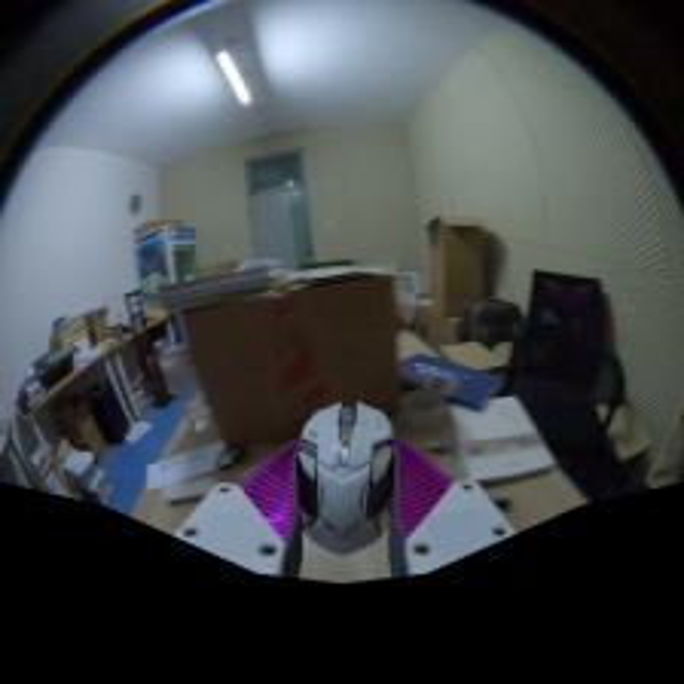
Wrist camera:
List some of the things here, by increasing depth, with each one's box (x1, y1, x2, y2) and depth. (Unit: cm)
- open white book: [449, 397, 556, 482], 41.5 cm
- stack of papers: [147, 269, 281, 311], 48.2 cm
- brown cardboard box: [183, 275, 400, 446], 48.3 cm
- blue book: [400, 354, 504, 409], 59.0 cm
- brown cardboard box: [397, 330, 440, 360], 99.7 cm
- brown cardboard box: [440, 342, 504, 369], 147.4 cm
- black bag: [458, 296, 522, 348], 160.6 cm
- brown cardboard box: [428, 217, 486, 318], 188.7 cm
- brown cardboard box: [415, 305, 461, 351], 236.9 cm
- brown cardboard box: [397, 296, 431, 330], 275.3 cm

